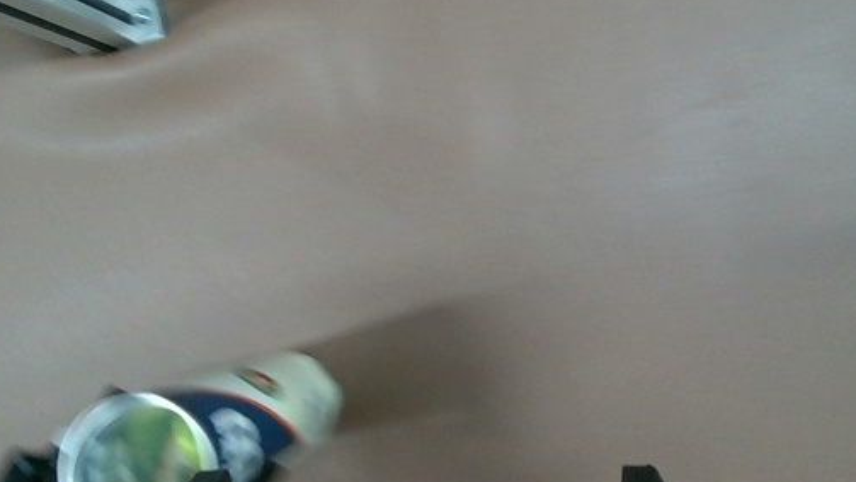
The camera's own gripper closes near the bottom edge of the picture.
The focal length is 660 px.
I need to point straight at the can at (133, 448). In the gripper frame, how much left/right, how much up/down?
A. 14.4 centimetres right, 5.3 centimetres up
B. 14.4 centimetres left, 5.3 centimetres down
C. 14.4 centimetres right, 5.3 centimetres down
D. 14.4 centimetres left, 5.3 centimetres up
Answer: B. 14.4 centimetres left, 5.3 centimetres down
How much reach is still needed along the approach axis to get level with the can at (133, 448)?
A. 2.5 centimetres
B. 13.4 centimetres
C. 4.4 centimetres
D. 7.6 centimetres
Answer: B. 13.4 centimetres
